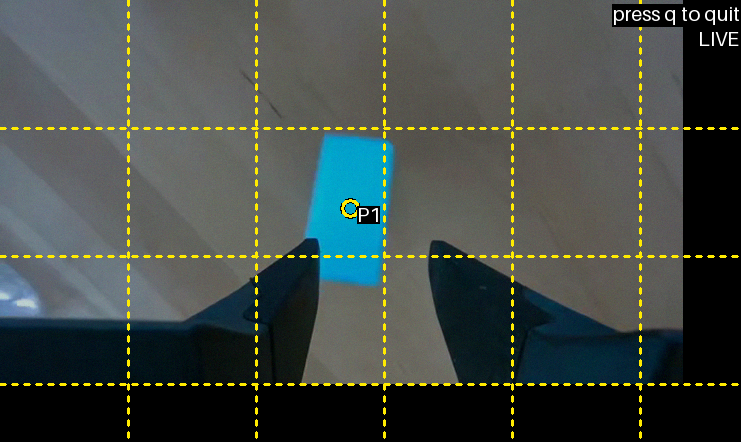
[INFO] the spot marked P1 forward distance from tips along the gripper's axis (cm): 3
